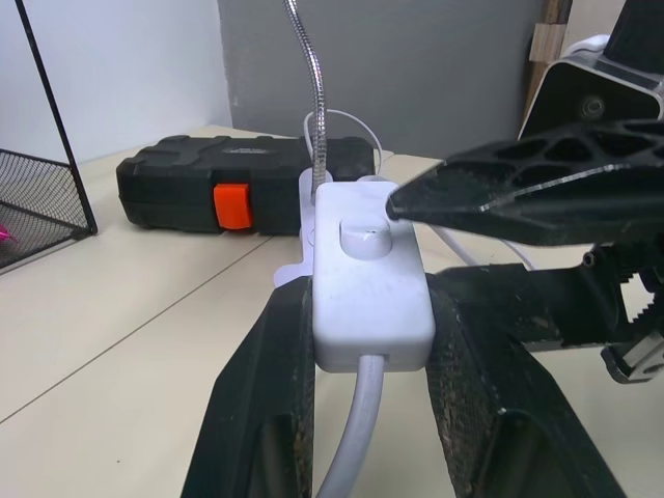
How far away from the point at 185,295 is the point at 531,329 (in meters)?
0.27

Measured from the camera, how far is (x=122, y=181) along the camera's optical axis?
0.38m

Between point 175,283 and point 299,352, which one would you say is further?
point 175,283

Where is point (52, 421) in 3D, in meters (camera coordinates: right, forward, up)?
(-0.147, 0.212, -0.090)

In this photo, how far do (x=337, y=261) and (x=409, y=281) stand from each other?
0.02 m

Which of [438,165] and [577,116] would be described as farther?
[577,116]

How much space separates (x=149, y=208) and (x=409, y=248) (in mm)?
353

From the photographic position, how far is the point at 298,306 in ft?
0.26

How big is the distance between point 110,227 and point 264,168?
17.7 centimetres

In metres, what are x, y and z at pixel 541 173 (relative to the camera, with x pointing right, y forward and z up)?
(0.036, 0.069, 0.013)

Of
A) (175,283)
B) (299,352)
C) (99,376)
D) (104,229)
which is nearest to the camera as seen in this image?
(299,352)

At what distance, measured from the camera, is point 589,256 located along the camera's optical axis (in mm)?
123

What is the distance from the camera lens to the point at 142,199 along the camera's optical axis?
1.266 ft

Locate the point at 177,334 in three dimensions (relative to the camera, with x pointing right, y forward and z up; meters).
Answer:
(-0.103, 0.270, -0.056)

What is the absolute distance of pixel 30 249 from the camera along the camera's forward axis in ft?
1.21

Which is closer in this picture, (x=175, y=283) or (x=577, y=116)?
(x=577, y=116)

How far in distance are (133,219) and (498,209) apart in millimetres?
399

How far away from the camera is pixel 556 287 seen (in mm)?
118

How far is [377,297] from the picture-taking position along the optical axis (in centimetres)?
8.4

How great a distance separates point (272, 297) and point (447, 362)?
3.6 centimetres

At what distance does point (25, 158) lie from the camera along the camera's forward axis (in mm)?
412

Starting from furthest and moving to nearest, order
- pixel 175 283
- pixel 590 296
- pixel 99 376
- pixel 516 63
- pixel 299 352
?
pixel 516 63, pixel 175 283, pixel 99 376, pixel 590 296, pixel 299 352

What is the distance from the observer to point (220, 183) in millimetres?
373
